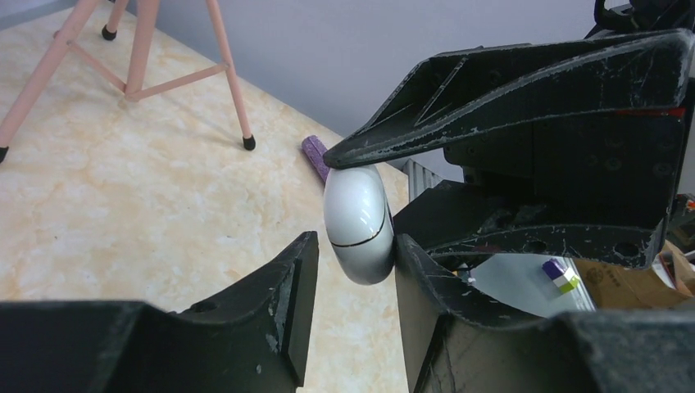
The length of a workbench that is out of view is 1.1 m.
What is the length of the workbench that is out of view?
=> The workbench is 1.1 m long.
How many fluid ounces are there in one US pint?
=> There are 16 US fluid ounces in one US pint.
In a straight line, how far is the spot located at x=358, y=223 from the fingertips? (Unit: inches)
=> 1.0
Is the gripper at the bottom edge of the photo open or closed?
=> The gripper is open, with a gap between its two fingers.
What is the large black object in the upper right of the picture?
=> It is a black mechanical gripper or claw with two long, tapering jaws.
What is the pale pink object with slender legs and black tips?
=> A stand with pink legs.
